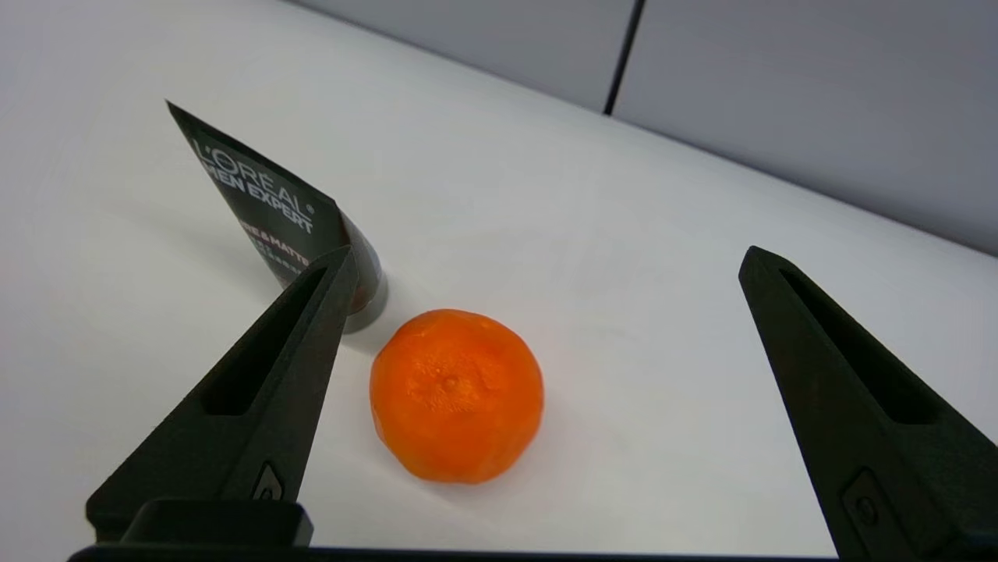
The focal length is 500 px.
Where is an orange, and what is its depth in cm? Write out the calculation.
Pixel: (455, 371)
Endpoints: (369, 396), (543, 396)
Size in the image = 543 - 369 = 174 px
Real size ≈ 7.0 cm
Distance from the camera = focal length * real size / size in the image = 500 * 7.0 / 174 = 20.1 cm
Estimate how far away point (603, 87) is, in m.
0.341
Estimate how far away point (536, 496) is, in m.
0.243
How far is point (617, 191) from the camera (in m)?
0.326
